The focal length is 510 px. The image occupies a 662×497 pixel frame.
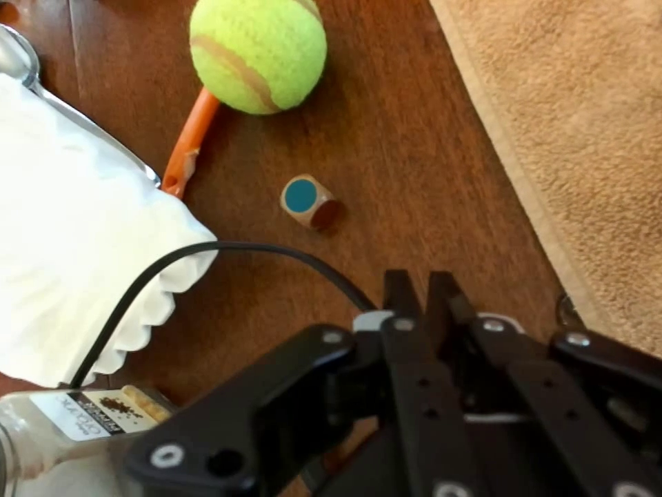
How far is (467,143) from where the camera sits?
22.5 cm

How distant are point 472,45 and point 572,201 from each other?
8.5cm

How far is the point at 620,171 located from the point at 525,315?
6.5 cm

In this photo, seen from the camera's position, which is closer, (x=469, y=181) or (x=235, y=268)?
(x=469, y=181)

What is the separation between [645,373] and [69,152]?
21.4 cm

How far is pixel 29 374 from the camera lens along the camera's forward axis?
0.251m

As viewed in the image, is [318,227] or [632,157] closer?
[632,157]

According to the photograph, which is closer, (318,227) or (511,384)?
(511,384)

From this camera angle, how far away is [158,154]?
0.290 m

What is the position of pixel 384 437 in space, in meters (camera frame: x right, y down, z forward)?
(0.010, 0.034, 0.090)

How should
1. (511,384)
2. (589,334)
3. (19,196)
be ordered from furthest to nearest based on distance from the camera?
(19,196)
(589,334)
(511,384)

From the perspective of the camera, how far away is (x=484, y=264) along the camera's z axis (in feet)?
0.694

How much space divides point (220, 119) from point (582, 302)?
0.201 m

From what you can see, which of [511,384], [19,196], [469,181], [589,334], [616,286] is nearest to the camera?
[511,384]

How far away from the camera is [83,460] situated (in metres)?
0.179

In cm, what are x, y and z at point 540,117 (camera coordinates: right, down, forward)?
(8.7, -5.4, 21.1)

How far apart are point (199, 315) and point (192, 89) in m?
0.131

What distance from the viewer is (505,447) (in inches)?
3.50

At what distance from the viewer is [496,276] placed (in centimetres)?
20.9

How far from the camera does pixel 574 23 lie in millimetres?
213

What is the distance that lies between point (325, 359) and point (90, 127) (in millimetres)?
259

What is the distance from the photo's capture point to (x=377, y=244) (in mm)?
231

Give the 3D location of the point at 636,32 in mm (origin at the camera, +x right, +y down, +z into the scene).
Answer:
(121, -86, 203)
